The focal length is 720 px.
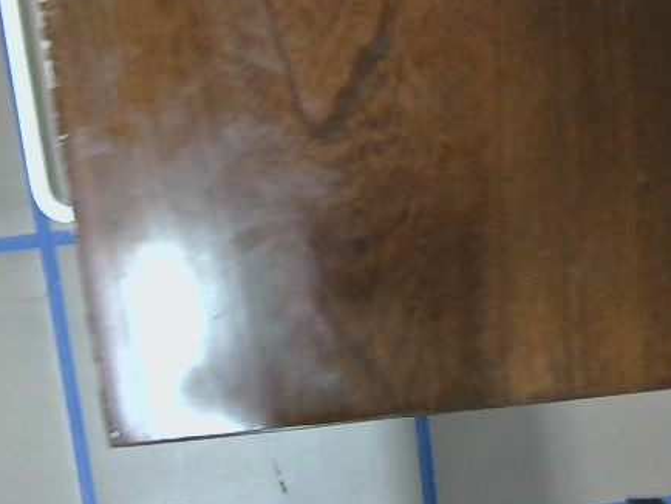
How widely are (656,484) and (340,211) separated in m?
0.377

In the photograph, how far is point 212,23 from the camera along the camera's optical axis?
26.9cm

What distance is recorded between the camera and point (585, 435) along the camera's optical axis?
0.508 metres

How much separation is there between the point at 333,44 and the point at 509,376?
14.6 cm

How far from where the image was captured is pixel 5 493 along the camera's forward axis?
0.506 meters

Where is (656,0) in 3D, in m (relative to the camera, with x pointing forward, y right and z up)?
(0.270, 0.121, 0.095)

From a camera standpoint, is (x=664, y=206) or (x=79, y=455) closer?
(x=664, y=206)

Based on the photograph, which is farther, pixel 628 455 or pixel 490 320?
pixel 628 455

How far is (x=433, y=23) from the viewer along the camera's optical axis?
270 millimetres

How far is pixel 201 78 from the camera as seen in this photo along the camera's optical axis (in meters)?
0.271

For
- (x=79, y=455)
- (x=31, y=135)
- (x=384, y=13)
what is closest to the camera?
(x=384, y=13)

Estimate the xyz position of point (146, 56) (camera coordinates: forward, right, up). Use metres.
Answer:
(0.270, -0.071, 0.073)

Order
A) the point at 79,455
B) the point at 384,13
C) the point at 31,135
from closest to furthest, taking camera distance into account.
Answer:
1. the point at 384,13
2. the point at 31,135
3. the point at 79,455

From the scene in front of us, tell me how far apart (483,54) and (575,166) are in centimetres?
5.5

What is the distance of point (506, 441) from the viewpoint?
0.507 metres

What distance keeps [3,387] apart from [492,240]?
0.379 meters

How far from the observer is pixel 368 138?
0.273 m

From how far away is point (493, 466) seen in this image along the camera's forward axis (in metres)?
0.509

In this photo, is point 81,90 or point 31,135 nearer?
point 81,90

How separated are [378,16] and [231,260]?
0.108 m

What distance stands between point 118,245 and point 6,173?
0.257 m

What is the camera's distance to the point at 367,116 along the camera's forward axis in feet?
0.895

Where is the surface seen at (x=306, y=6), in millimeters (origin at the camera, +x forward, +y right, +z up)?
(269, -11, 91)
